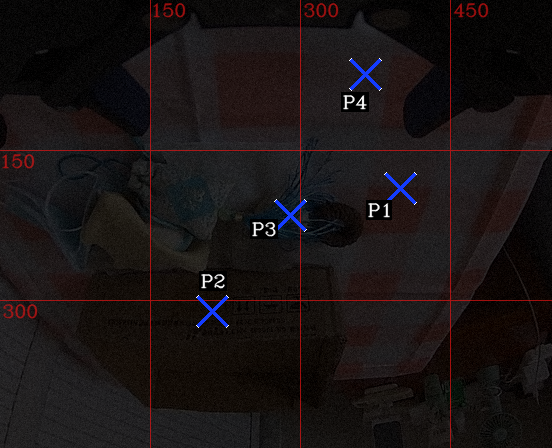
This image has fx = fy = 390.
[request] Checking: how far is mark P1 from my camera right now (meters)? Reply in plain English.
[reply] Depth: 0.304 m.
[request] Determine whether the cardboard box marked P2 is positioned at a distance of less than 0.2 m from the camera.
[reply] No
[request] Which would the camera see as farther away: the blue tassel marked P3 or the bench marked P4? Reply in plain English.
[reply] That would be the blue tassel.
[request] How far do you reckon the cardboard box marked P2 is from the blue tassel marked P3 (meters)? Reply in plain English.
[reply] I get 0.118 m.
